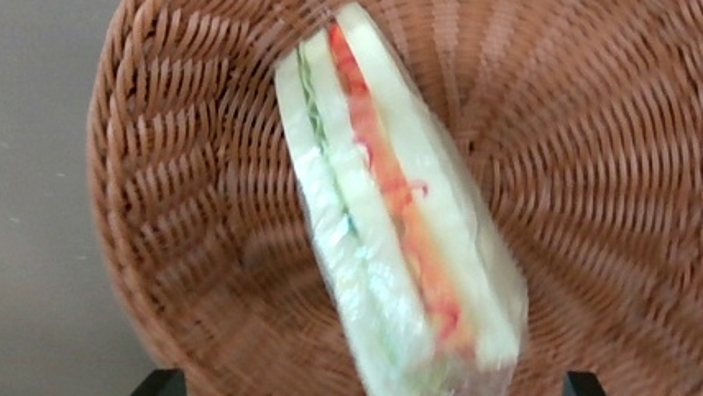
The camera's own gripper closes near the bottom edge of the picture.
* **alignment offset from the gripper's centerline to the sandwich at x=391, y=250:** Right: 0.1 cm and up: 2.1 cm.
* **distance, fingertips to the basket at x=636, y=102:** 17.2 cm.
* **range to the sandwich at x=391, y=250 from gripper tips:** 5.0 cm.
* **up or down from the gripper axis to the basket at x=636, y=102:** Up.
